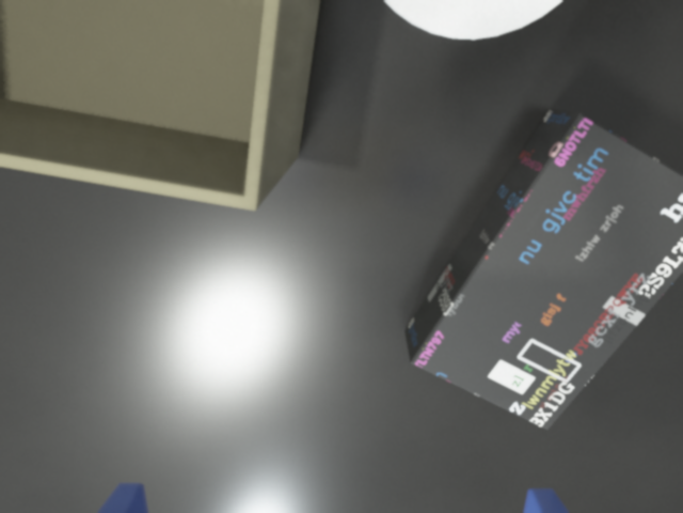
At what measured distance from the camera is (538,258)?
0.172 metres

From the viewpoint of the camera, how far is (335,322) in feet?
0.703

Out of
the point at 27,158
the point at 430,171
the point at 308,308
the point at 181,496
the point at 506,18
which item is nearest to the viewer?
the point at 27,158

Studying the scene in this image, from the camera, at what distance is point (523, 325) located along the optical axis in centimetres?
18.1

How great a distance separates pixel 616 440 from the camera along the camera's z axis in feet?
0.758

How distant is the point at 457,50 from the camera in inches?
6.87

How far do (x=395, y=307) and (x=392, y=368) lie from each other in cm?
3.1

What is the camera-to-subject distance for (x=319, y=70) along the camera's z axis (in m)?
0.178

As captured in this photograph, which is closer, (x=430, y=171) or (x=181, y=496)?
(x=430, y=171)

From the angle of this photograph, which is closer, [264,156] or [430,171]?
[264,156]

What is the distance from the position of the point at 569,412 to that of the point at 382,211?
133 millimetres

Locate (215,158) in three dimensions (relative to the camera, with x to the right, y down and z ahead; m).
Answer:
(-0.039, -0.030, 0.145)

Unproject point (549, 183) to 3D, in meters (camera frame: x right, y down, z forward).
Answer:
(0.071, -0.025, 0.163)

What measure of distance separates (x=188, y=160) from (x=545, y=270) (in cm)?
12.8

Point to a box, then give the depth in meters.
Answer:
[554,270], 0.173 meters

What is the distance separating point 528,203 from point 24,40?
192 millimetres

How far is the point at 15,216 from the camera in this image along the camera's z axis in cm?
20.2

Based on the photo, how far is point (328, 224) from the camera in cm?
19.9
